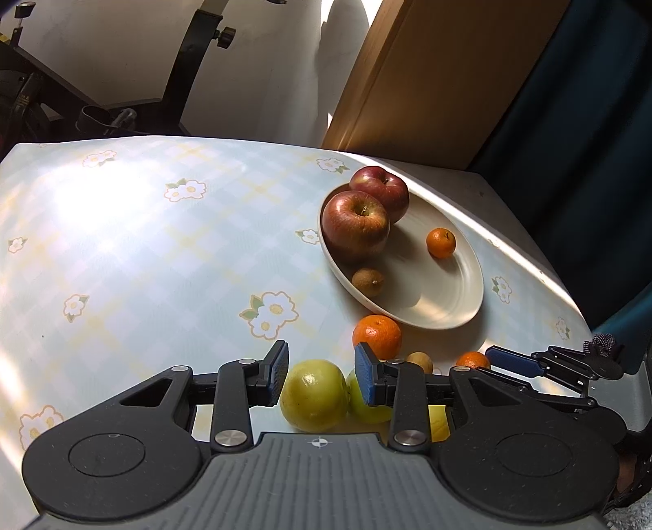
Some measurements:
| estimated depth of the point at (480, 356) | 24 cm |
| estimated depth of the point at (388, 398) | 10 cm |
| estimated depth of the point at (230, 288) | 23 cm |
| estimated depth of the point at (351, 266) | 27 cm |
